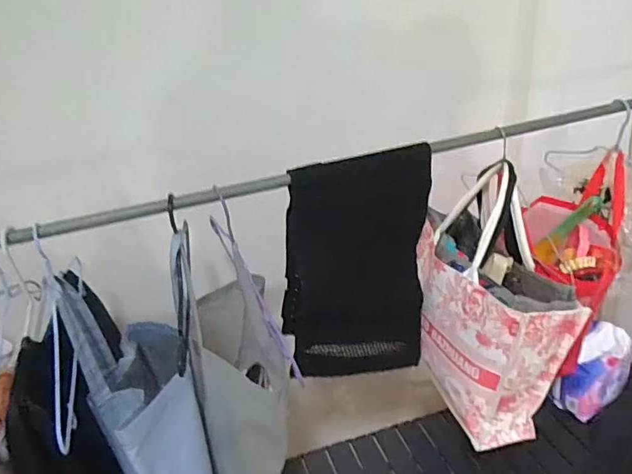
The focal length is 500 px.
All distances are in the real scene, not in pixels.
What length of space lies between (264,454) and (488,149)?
779 millimetres

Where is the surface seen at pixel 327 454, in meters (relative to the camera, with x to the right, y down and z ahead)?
(0.024, 0.496, 1.141)

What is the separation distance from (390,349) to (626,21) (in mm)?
931

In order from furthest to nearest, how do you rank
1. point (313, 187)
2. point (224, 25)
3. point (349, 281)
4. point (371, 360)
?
point (224, 25)
point (371, 360)
point (349, 281)
point (313, 187)

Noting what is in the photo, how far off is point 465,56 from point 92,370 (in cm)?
106.3

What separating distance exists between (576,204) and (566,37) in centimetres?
39.8

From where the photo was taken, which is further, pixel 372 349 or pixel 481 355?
pixel 372 349

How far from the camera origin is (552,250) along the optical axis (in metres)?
1.115

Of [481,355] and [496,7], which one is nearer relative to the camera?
[481,355]

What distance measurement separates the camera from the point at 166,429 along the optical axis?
0.740m

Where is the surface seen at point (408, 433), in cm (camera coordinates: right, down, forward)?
(21.7, 46.4, 119.3)

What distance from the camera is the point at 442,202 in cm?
116.1

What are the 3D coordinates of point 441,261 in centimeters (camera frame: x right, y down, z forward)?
(23.3, 4.5, 94.6)

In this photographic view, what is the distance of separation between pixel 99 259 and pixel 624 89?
1297mm

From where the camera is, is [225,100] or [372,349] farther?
[225,100]

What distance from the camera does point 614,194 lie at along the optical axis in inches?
39.37

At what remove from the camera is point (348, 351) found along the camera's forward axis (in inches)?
39.23

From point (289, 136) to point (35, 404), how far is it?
34.28 inches

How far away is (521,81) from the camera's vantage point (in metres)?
1.199

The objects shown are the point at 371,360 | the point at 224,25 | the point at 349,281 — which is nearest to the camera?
the point at 349,281

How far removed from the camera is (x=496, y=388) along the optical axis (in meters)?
0.893

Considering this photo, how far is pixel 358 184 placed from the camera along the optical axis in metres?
0.863

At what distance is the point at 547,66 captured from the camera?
3.896ft
